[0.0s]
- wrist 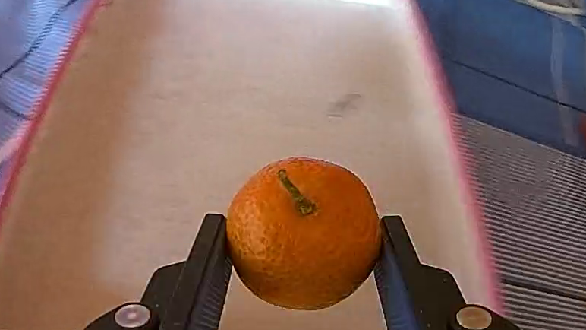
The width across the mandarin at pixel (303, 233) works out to 3.7 cm.
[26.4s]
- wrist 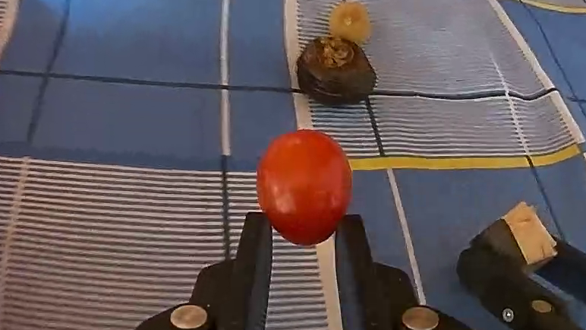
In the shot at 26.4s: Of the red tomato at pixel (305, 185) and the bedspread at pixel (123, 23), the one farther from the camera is the bedspread.
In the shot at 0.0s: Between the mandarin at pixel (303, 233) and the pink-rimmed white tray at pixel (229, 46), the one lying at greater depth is the pink-rimmed white tray.
